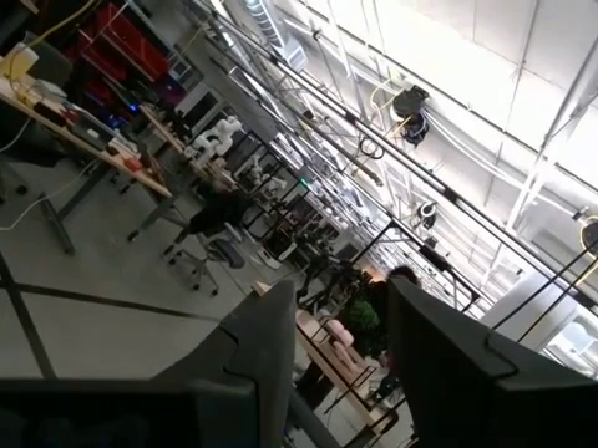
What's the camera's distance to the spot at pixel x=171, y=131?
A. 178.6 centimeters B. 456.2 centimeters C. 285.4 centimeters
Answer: B. 456.2 centimeters
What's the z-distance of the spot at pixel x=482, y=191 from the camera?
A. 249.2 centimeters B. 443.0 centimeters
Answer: B. 443.0 centimeters
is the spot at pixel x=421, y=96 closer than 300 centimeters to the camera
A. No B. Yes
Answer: A. No
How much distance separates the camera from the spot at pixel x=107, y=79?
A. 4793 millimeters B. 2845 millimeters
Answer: A. 4793 millimeters
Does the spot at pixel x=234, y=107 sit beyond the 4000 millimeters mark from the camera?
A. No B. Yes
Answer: B. Yes
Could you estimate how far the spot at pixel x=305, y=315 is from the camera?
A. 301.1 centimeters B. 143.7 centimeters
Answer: A. 301.1 centimeters
